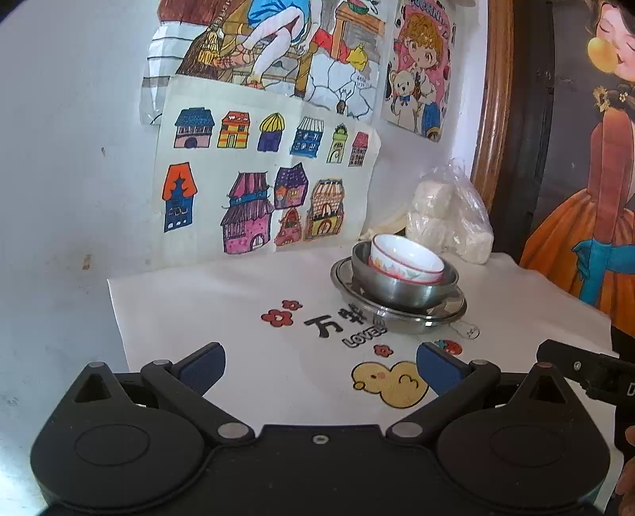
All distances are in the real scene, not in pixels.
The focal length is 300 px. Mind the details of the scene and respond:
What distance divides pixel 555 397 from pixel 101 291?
395 millimetres

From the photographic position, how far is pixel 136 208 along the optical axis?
10.98 inches

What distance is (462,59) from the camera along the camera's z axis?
57.6 cm

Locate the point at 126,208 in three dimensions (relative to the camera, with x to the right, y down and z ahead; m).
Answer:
(-0.213, -0.072, 0.270)

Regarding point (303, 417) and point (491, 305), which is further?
point (491, 305)

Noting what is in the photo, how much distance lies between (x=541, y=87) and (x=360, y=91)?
2.352ft

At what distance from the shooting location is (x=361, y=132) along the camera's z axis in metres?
0.46

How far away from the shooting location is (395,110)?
1.610ft

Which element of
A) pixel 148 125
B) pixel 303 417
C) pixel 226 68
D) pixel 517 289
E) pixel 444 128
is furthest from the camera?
pixel 444 128

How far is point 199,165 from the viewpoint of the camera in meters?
0.31

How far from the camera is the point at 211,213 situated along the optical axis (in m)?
0.35

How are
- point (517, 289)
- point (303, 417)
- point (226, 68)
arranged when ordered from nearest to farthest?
point (303, 417), point (226, 68), point (517, 289)

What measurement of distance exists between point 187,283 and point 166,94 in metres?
0.21

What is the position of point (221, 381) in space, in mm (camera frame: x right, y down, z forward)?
(-73, 79, 201)

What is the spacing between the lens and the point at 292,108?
1.156 ft

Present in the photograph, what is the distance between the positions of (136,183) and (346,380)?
11.38 inches

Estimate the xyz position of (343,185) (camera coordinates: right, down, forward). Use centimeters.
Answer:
(3.8, -14.8, 48.2)

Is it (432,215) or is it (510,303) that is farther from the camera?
(432,215)

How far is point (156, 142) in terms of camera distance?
26.3 centimetres

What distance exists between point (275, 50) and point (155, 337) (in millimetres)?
358

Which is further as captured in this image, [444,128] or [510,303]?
[444,128]

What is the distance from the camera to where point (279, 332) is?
269mm

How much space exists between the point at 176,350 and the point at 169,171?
197 mm
